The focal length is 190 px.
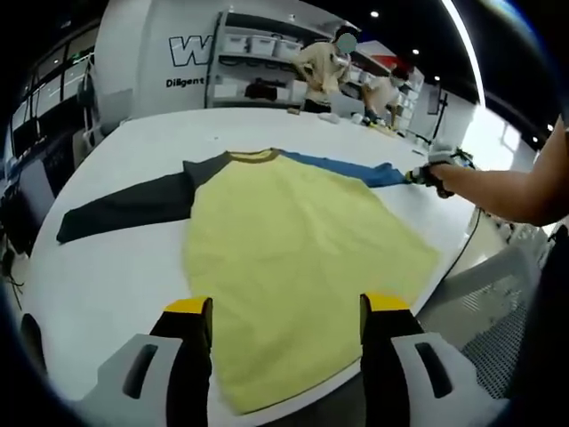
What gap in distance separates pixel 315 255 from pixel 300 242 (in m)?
0.03

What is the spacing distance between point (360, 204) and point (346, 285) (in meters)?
0.19

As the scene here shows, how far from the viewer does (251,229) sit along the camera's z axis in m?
0.24

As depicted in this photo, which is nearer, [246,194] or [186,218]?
[186,218]

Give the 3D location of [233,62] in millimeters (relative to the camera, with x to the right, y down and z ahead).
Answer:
(-746, -2047, 1872)

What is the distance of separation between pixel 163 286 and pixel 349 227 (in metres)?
0.27

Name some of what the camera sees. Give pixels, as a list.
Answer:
- grey mesh chair (498,311)

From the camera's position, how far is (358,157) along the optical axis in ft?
1.89

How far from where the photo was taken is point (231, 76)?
2.00 metres

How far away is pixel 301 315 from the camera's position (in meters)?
0.17

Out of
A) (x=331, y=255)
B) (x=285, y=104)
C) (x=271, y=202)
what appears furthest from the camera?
(x=285, y=104)

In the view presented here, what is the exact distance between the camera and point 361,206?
33.2 cm

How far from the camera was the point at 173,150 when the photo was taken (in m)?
0.40

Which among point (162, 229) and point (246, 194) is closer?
point (162, 229)

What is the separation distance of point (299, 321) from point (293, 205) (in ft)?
0.59

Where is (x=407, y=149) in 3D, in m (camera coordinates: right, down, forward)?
(0.784, -0.419, 1.011)

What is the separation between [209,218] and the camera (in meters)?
0.24

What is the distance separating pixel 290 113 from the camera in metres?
1.02
